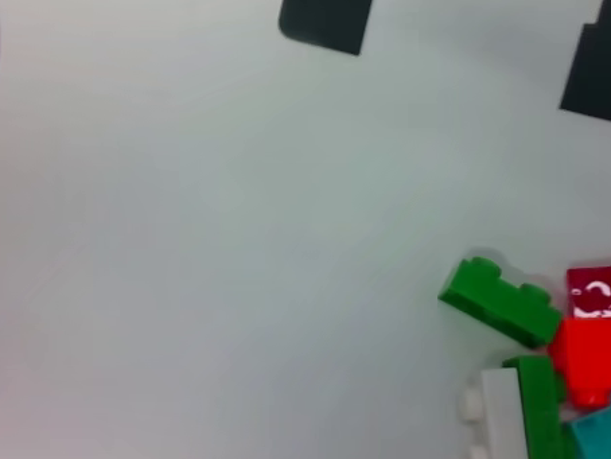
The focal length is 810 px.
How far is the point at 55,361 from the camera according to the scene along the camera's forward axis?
0.224 meters

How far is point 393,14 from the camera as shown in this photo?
0.258m

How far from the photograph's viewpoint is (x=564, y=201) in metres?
0.243

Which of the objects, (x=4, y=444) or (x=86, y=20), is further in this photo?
(x=86, y=20)

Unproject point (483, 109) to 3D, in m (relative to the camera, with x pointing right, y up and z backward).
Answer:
(0.055, 0.037, -0.250)

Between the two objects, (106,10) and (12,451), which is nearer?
(12,451)

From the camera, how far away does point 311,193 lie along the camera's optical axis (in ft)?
0.788

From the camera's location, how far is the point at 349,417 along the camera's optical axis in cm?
22.3

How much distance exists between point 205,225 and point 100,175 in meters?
0.033

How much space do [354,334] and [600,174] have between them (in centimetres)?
9.1

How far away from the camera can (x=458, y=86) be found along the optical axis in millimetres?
252

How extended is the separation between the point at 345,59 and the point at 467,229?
0.065 meters

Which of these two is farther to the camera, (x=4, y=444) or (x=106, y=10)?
(x=106, y=10)

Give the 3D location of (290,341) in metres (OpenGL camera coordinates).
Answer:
(-0.004, -0.031, -0.228)

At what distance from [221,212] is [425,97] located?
0.072 m

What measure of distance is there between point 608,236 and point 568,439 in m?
0.062

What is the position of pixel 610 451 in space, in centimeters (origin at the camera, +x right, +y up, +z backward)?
(8.0, -5.9, -21.4)

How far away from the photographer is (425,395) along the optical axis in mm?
225

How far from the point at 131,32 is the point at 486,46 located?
0.110m

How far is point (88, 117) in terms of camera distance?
0.798ft

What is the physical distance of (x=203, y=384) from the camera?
0.224 meters
